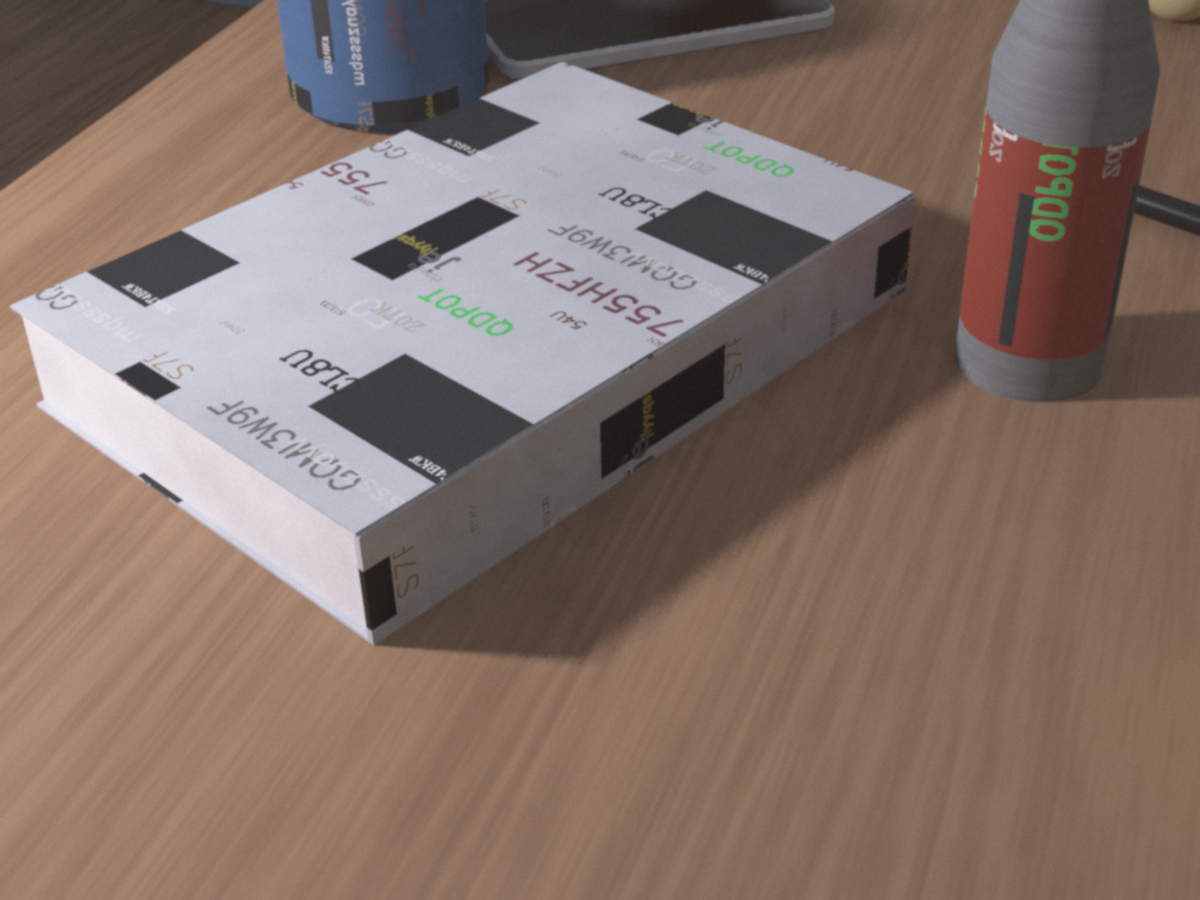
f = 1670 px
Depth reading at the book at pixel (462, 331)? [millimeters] approximately 459 mm
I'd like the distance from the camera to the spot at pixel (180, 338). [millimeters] approximately 459 mm
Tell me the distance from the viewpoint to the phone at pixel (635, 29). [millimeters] approximately 695 mm
